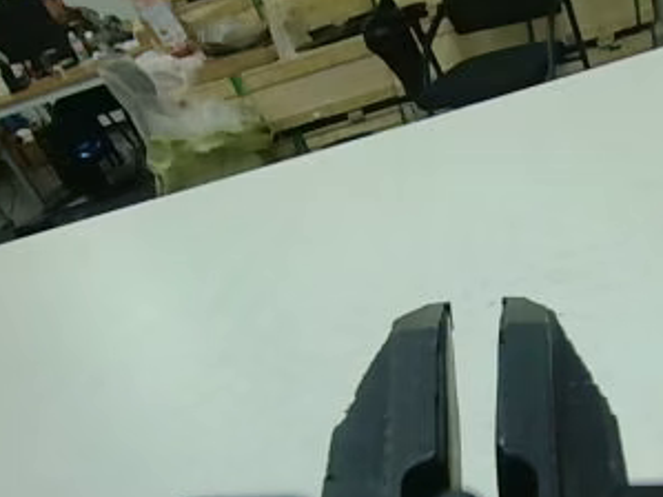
Estimate the distance that separates the spot at [335, 167] and the desk at [16, 103].
A: 3462 millimeters
B: 1786 millimeters
Answer:
A
Estimate the distance that separates the spot at [289, 464] and the spot at [360, 467].
A: 218 millimeters
B: 130 millimeters
Answer:
A
Estimate the distance that separates the spot at [624, 96] and the spot at [233, 158].
A: 4844 millimeters
B: 2274 millimeters
Answer:
B
Estimate the distance that separates the spot at [386, 45] and the spot at [302, 416].
A: 2278 millimeters
B: 8211 millimeters
C: 5355 millimeters
D: 3493 millimeters
Answer:
A
Who's farther from the camera here, the desk at [16, 103] or the spot at [335, 167]?
A: the desk at [16, 103]
B: the spot at [335, 167]
Answer:
A
Estimate how far from the lens the spot at [289, 464] is.
A: 146 millimeters
B: 284 millimeters
Answer:
B
Checking: how far is the spot at [386, 45] from my camera right now?
A: 1384 millimeters
B: 2441 millimeters
C: 4305 millimeters
Answer:
B
